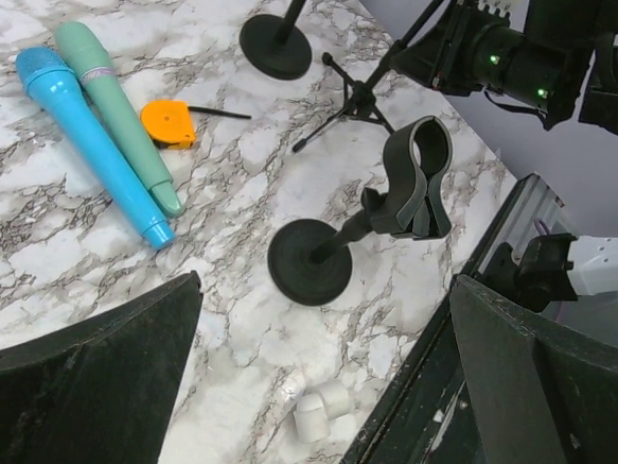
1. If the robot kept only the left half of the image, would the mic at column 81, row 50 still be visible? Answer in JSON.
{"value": "yes"}
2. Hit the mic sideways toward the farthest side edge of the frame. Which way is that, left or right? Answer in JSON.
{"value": "right"}
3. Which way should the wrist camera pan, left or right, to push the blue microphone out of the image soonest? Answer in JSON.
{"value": "right"}
